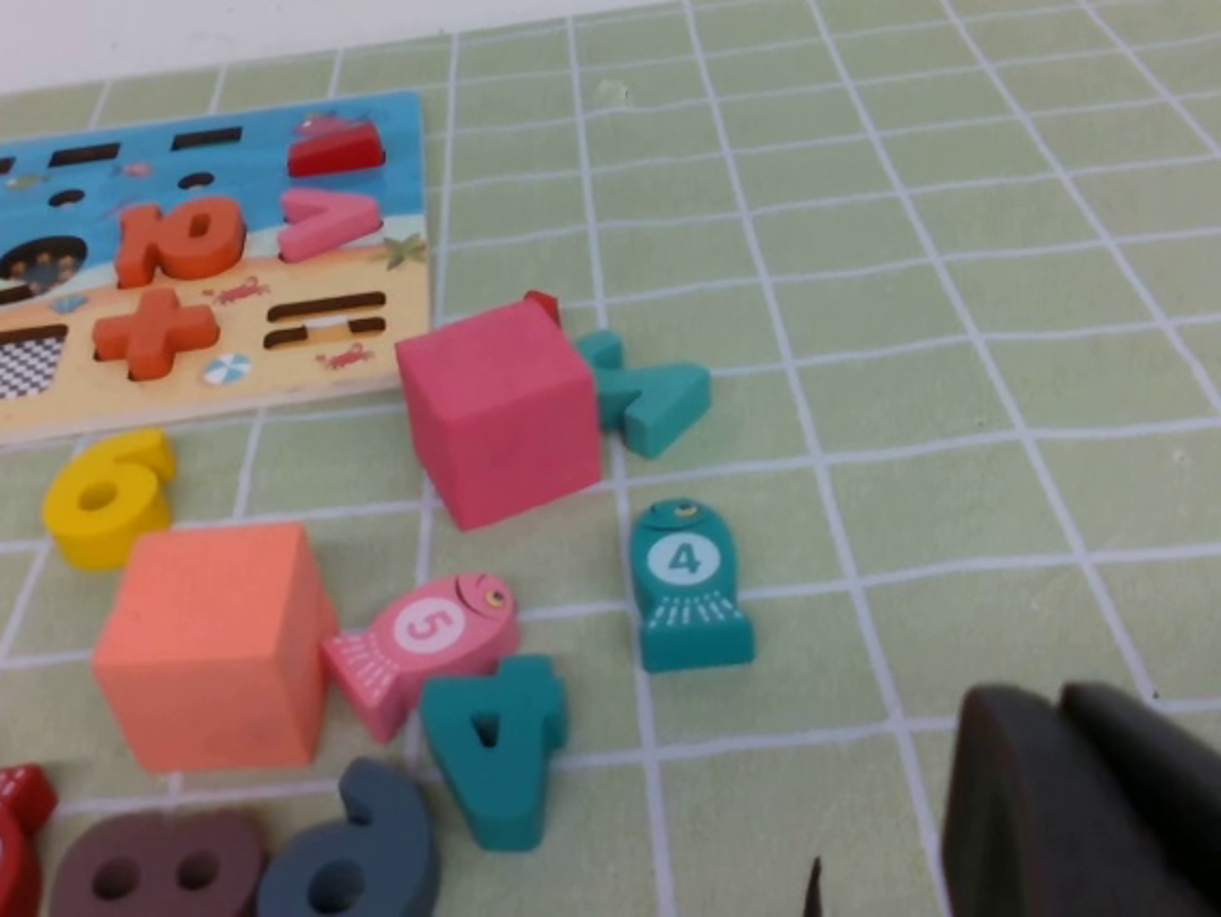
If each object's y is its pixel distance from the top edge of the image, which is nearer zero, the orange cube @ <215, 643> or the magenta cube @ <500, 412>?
The magenta cube.
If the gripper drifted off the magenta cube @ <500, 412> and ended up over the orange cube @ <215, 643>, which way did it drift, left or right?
Left.
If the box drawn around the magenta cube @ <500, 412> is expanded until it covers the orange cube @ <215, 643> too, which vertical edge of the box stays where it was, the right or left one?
Right.
